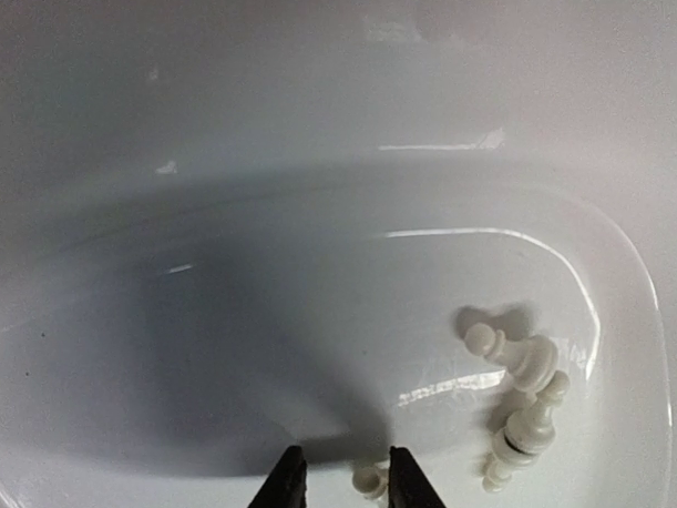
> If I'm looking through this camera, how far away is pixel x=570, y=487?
The camera is 107mm from pixel x=570, y=487.
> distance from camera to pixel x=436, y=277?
Approximately 85mm.
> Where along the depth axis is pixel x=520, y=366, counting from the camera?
It's 85mm away.
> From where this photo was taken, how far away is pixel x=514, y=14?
Approximately 78mm.
